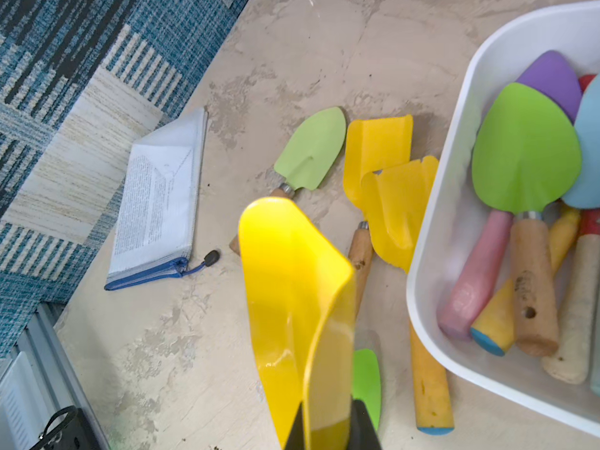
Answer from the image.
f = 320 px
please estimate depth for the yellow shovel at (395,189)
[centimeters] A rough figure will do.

29 cm

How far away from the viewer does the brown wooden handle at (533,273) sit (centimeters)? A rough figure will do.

19 cm

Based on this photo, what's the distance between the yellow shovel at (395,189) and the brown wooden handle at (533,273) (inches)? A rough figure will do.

5 in

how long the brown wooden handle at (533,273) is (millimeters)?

81 mm

